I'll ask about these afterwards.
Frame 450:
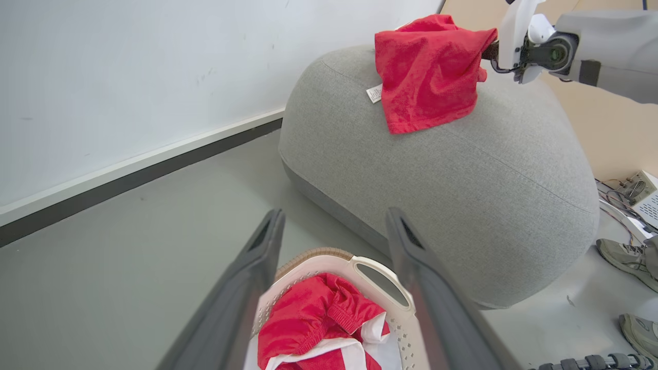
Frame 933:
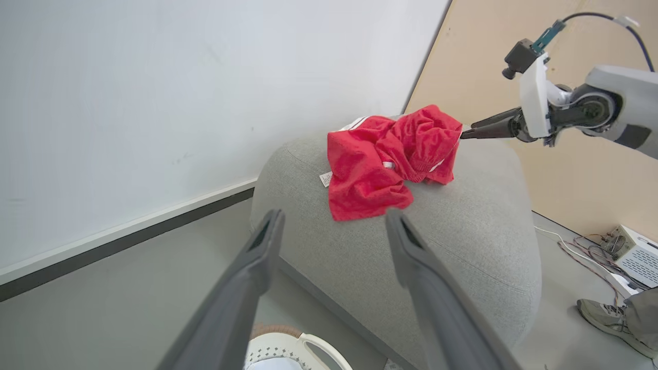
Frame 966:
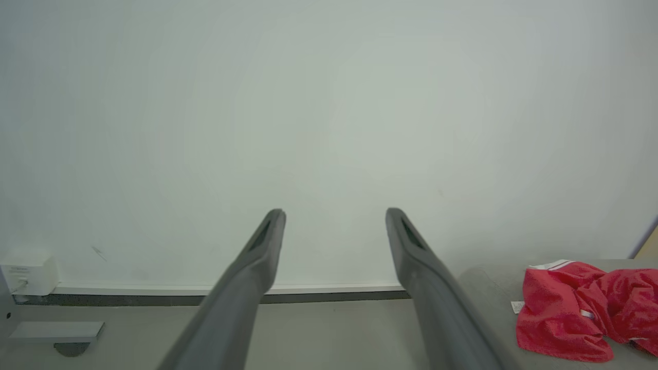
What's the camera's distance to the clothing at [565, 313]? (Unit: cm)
41.4 centimeters
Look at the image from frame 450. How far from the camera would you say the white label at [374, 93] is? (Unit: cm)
39.9 centimeters
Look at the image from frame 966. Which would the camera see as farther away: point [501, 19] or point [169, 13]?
point [501, 19]
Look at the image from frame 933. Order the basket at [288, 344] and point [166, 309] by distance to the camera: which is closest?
the basket at [288, 344]
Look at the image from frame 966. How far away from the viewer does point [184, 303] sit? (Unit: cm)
69.5 centimeters
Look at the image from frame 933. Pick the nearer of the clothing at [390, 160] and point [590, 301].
the clothing at [390, 160]
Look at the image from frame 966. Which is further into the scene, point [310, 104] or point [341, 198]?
point [341, 198]
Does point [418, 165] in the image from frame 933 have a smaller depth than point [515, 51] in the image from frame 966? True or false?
true
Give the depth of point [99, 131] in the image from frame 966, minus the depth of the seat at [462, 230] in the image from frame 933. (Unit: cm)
9.0 centimeters
